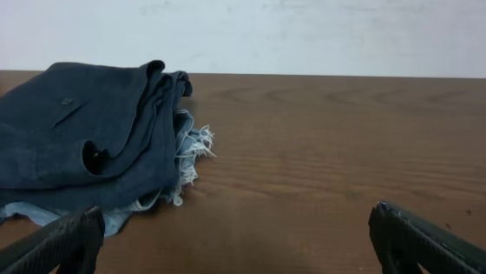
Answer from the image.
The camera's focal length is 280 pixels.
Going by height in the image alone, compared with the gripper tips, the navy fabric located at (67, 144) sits higher.
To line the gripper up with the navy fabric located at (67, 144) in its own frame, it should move 14 centimeters left and 5 centimeters down.
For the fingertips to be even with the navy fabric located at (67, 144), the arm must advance 12 centimeters.
